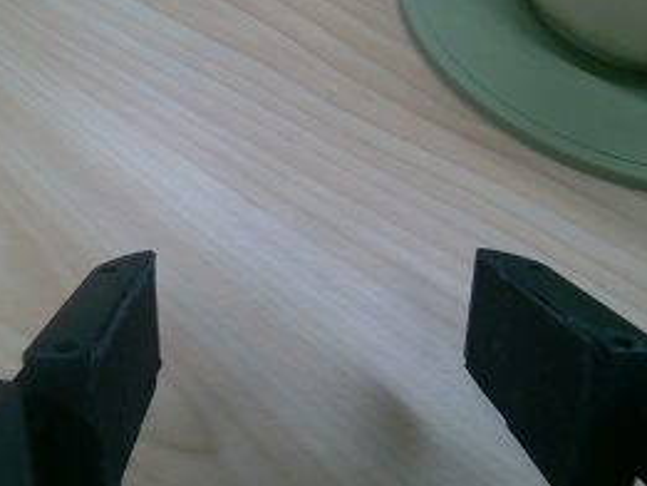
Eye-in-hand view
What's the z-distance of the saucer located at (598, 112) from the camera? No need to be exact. About 17 cm
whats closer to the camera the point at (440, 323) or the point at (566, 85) The point at (440, 323)
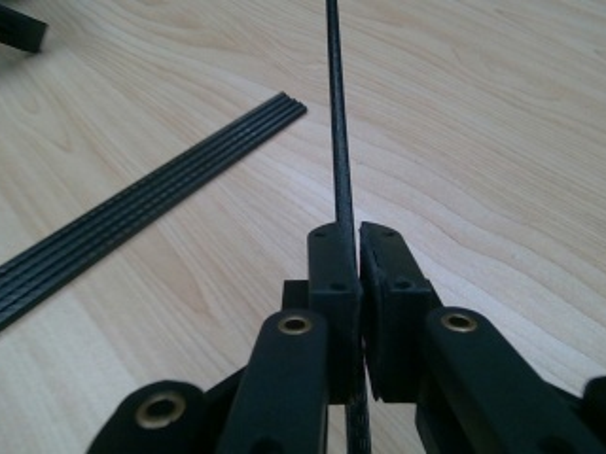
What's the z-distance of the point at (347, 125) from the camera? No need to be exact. About 24 cm
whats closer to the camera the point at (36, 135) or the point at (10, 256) The point at (10, 256)
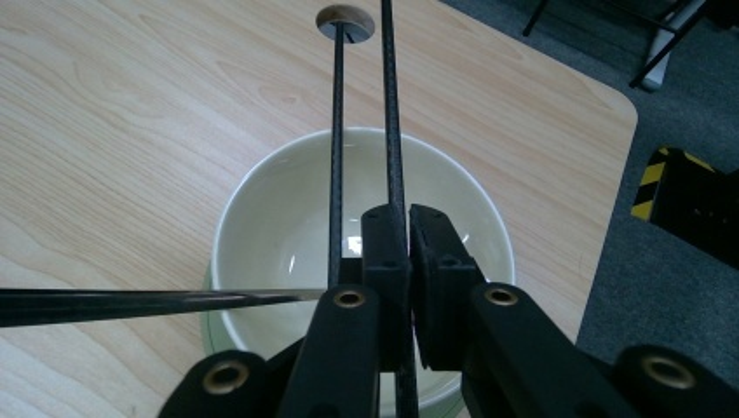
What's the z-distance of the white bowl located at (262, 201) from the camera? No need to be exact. About 17 cm
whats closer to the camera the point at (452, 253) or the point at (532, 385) The point at (532, 385)
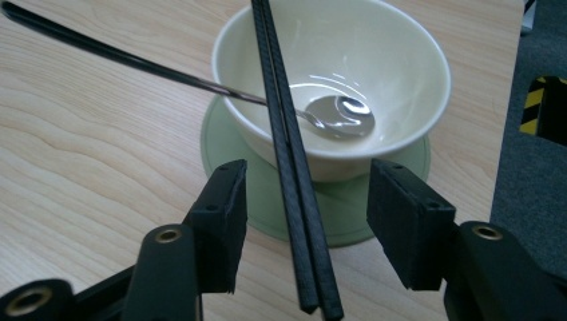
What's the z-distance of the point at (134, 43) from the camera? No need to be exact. About 25 cm
